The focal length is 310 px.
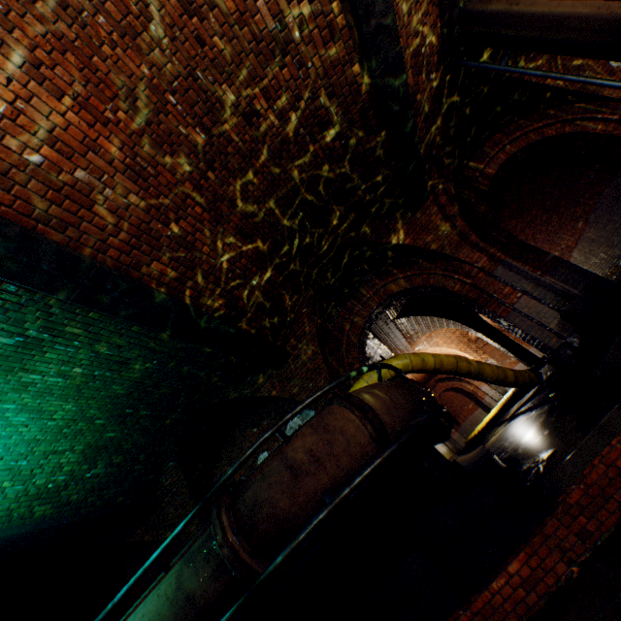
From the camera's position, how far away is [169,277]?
4574 millimetres

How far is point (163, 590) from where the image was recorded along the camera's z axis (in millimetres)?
3730

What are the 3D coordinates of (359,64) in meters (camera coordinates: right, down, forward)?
(0.71, -3.55, 4.48)

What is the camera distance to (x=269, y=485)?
3.61m

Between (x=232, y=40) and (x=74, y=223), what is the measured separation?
2778 millimetres

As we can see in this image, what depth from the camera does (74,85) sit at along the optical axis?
3.02m

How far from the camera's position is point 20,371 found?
4.26m

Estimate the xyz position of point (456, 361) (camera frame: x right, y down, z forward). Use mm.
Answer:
(2965, 1034, 6305)

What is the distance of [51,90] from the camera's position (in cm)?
293

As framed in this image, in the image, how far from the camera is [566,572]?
3670 millimetres

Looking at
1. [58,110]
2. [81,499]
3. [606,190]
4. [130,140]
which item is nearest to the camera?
[58,110]

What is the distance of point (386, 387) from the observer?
461cm

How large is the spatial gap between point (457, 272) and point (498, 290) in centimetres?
98

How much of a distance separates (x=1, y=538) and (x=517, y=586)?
7836 mm

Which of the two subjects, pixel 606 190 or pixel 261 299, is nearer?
pixel 261 299

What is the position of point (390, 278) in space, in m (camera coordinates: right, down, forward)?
(2.14, -0.84, 8.28)

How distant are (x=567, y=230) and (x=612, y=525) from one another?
36.8 ft

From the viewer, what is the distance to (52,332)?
4.08 metres

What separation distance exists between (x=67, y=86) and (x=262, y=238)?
310 cm

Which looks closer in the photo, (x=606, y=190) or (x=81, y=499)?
(x=81, y=499)

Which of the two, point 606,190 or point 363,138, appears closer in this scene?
point 363,138

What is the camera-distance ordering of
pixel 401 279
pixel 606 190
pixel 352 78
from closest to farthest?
pixel 352 78 < pixel 401 279 < pixel 606 190

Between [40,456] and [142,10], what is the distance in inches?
257
